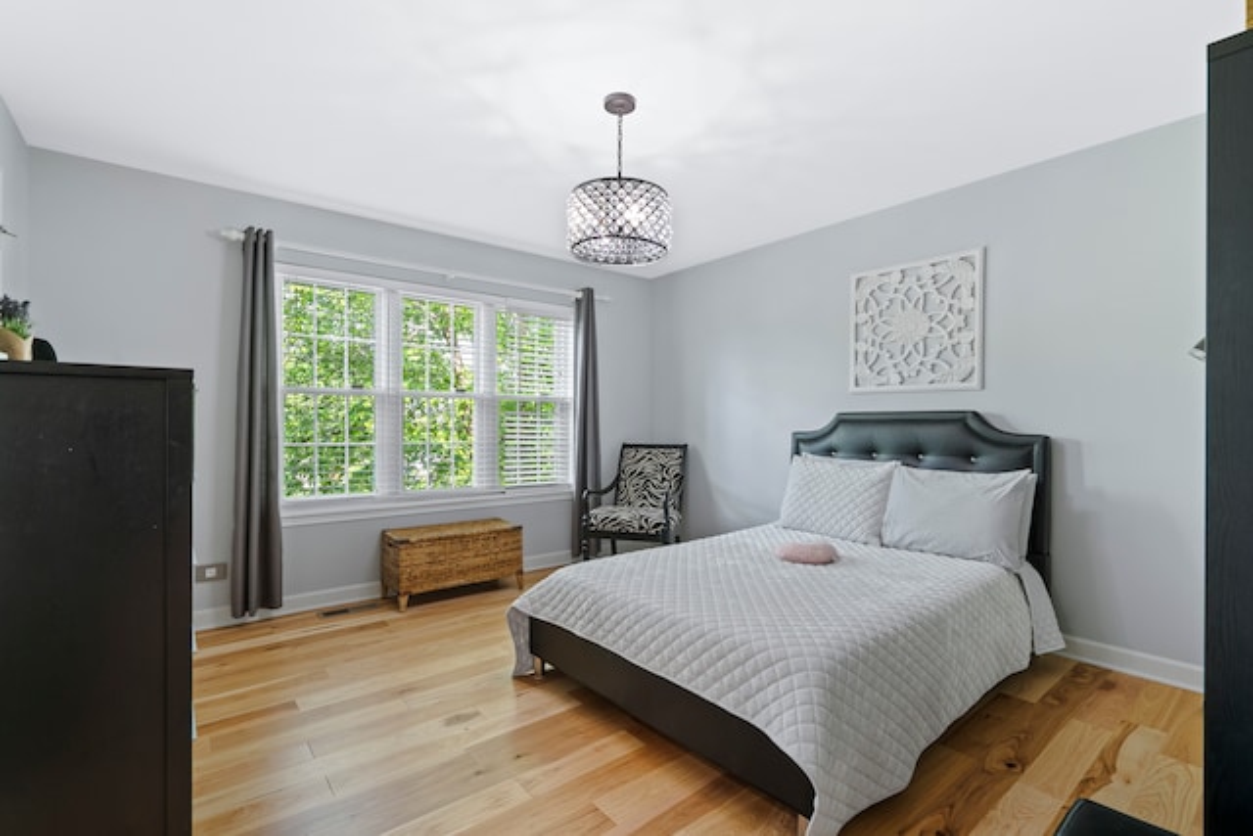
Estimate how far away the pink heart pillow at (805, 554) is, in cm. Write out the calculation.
Edge pixels: (778, 553), (838, 553)
Physical size ≈ 28.0 cm
Size in the image = 838 − 778 = 60 px
Focal length ≈ 590 px
Depth = focal length × physical size ÷ size in the image = 590 × 28.0 ÷ 60 = 275.3 cm
